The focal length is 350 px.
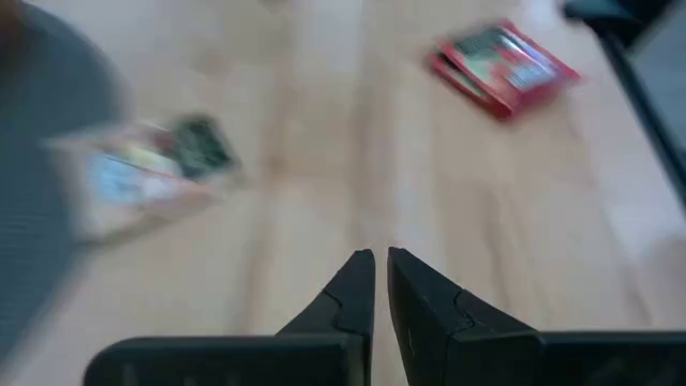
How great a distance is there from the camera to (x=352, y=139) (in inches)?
8.14

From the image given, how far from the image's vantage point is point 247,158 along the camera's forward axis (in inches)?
7.70

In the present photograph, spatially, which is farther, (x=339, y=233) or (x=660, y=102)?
(x=660, y=102)

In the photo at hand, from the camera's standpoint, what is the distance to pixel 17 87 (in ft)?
0.70

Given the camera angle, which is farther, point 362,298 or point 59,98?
point 59,98

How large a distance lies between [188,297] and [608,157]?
0.25 meters

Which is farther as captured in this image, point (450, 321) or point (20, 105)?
point (20, 105)

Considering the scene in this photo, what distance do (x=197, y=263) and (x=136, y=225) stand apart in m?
0.04

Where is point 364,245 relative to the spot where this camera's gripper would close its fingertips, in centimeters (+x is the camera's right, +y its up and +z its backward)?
(-0.1, -0.5, -6.2)

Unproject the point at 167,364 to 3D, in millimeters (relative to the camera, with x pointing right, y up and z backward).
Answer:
(-19, -17, -36)

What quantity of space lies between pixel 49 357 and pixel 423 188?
18.3 centimetres

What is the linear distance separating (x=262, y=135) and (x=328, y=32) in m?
0.11

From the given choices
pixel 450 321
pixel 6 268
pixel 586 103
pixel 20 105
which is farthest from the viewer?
pixel 586 103

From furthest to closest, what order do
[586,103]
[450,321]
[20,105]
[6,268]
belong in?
[586,103] → [20,105] → [6,268] → [450,321]

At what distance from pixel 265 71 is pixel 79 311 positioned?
17.1 cm

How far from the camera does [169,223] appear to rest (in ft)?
0.56

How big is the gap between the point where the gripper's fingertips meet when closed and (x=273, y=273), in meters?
0.07

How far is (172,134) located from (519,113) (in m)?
0.21

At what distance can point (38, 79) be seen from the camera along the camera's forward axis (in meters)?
0.22

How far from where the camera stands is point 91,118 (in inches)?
8.05

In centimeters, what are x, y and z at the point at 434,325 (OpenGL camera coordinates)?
(1.7, -2.4, -6.5)

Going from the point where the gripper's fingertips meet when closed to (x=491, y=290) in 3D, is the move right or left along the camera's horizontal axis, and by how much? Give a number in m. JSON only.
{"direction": "right", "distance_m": 0.058}

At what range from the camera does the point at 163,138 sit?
19.4 cm

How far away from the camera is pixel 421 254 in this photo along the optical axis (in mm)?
170

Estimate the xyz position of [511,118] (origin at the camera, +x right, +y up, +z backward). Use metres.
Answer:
(0.104, 0.049, -0.217)

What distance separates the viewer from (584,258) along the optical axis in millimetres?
172

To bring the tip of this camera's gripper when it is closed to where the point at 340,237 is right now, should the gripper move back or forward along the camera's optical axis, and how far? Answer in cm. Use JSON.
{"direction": "forward", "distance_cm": 6.3}
